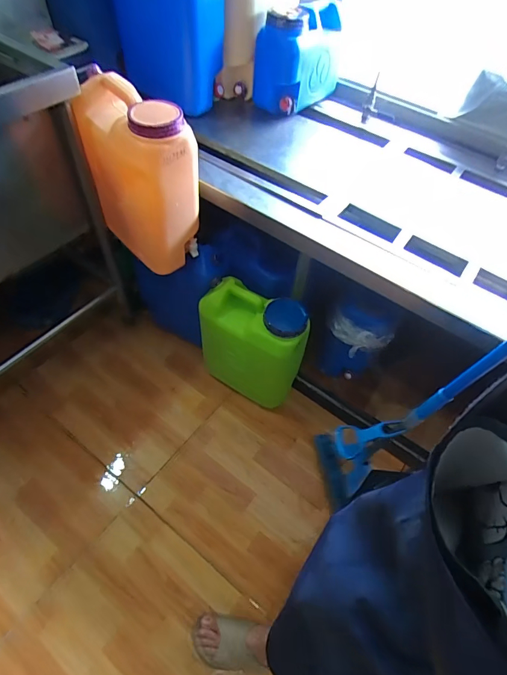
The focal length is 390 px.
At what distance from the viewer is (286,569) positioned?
1.096m

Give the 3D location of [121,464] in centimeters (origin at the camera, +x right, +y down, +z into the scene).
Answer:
(-42.6, 41.1, 126.2)

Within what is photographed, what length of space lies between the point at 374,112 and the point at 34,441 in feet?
5.238

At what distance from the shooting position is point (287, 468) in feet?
4.178

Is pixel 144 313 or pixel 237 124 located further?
pixel 144 313

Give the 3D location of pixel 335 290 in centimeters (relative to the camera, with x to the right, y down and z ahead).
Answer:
(27.7, -15.7, 131.3)

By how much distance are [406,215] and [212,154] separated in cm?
63.2

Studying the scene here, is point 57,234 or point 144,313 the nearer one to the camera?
point 57,234

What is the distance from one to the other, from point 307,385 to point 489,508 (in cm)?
124.7

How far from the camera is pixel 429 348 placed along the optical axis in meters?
1.457

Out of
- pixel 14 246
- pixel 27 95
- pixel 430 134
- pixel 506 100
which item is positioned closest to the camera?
pixel 27 95

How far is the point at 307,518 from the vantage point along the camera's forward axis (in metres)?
1.186

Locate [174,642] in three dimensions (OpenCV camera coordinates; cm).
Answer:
(-19.7, 76.7, 97.8)

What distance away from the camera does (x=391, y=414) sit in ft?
4.858

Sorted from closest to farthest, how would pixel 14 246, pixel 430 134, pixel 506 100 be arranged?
pixel 14 246 → pixel 506 100 → pixel 430 134

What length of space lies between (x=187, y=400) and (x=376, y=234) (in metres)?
0.836

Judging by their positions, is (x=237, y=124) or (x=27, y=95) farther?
(x=237, y=124)

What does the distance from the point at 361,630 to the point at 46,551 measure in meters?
1.011

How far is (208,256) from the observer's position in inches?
47.68

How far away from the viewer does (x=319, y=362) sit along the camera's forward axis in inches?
57.89

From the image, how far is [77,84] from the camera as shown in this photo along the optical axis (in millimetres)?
868

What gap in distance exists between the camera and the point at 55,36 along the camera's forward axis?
1.142 metres

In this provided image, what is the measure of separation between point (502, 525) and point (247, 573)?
1029 mm
